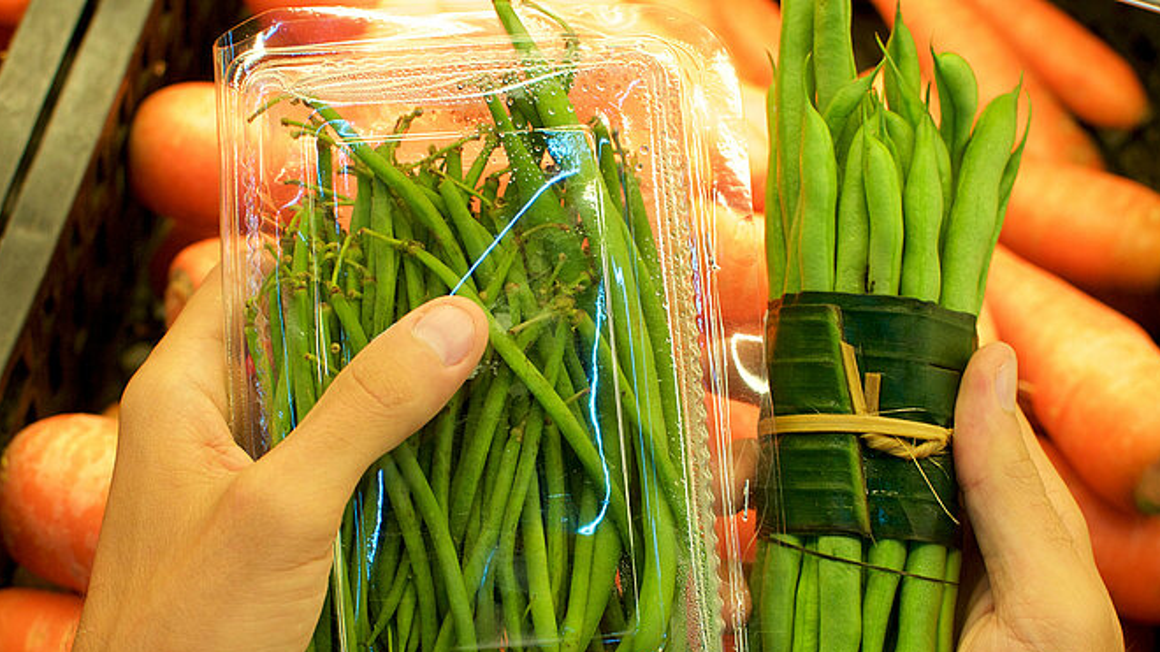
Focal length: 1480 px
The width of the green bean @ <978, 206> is 1.2 centimeters.
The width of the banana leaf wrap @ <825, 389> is 6.2 centimeters.
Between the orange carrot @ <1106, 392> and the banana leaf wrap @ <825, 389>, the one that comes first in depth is the banana leaf wrap.
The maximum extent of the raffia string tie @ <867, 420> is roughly 4.9 centimeters.
